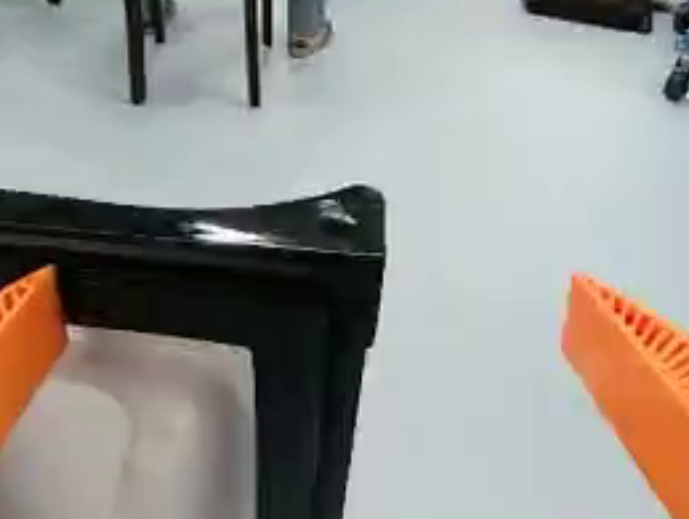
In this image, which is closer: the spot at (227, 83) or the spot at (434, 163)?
spot at (434, 163)
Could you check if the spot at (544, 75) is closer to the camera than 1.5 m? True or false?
false
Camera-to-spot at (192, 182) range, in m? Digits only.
1.53
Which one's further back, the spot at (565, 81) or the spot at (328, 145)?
spot at (565, 81)
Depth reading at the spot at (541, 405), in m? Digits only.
1.13
